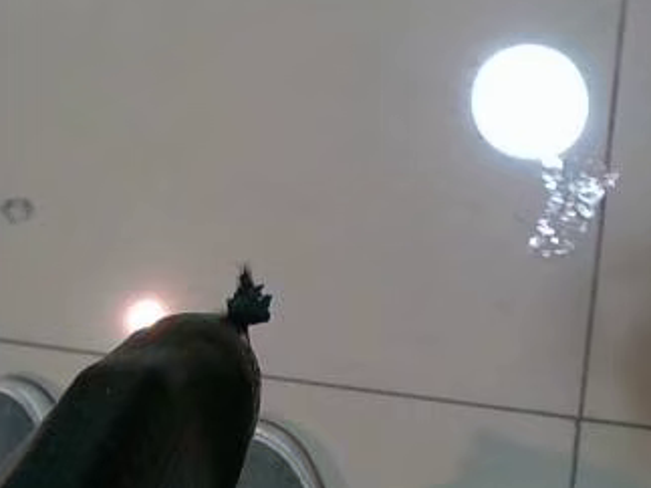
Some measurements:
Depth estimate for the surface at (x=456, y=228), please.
64.1 cm
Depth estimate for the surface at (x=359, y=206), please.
66.5 cm
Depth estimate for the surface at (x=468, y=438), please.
64.6 cm
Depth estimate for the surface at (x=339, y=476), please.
68.0 cm
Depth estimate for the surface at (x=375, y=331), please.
66.6 cm
